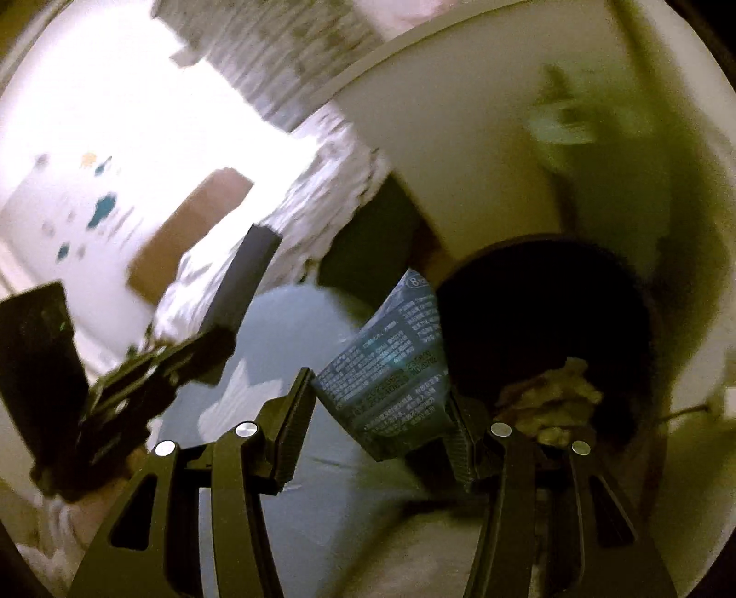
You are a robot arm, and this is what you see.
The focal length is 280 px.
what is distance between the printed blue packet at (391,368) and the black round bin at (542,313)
31.6 centimeters

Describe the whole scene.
A black gripper holds a bluish printed packet near a dark round bin with something crumpled inside. To the left are a pale blue surface with a white star and a second dark gripper-like device. Behind them is a bright room with rumpled white bedding and a wall with small coloured decorations.

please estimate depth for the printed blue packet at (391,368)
10.1 centimeters

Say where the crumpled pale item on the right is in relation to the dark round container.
Inside the dark round container

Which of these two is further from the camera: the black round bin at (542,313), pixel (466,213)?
Pixel (466,213)

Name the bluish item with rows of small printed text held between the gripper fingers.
A printed packet or wrapper

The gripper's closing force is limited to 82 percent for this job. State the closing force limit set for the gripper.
The closing force limit is 82 percent.

